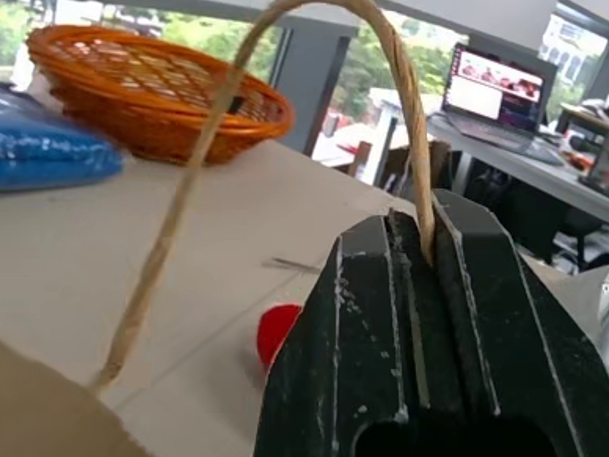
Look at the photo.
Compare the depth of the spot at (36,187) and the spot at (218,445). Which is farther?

spot at (36,187)

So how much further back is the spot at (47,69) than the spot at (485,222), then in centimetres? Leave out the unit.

49.4

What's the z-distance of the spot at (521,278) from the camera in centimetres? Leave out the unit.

6.9

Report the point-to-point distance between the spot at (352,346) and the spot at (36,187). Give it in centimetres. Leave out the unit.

46.6

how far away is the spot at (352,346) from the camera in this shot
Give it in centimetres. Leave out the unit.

6.2

